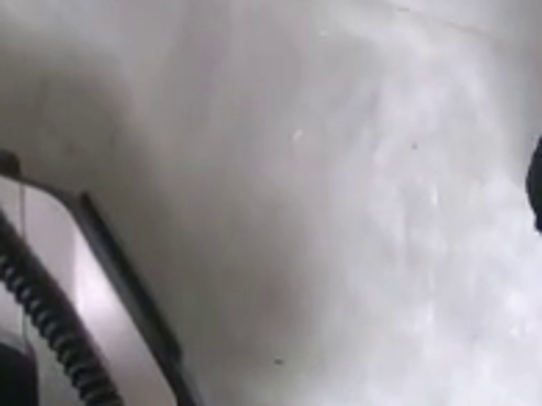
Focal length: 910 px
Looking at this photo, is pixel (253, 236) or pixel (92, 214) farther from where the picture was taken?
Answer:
pixel (253, 236)
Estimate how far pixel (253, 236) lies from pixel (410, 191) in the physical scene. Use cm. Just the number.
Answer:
13.4
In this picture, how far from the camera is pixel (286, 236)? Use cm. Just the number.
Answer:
76.8
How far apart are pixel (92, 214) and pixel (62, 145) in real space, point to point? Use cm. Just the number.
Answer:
23.1
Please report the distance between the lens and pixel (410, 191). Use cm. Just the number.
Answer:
76.7
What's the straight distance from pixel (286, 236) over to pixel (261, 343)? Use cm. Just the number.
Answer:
9.3
